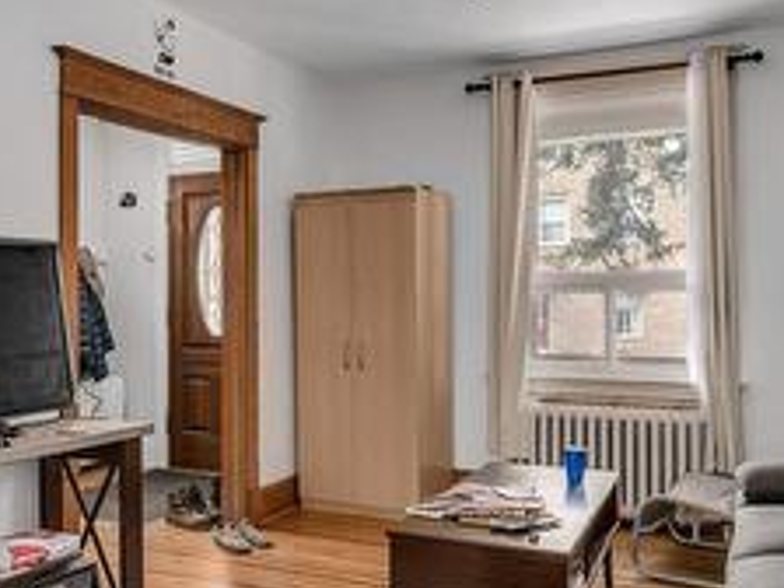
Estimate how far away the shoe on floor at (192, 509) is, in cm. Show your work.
Endpoints: (165, 515), (219, 515)
Real size ≈ 31.0 cm
Apparent size = 219 - 165 = 54 px
Focal length ≈ 820 px
Distance from the camera = focal length · real size / apparent size = 820 · 31.0 / 54 = 470.7 cm
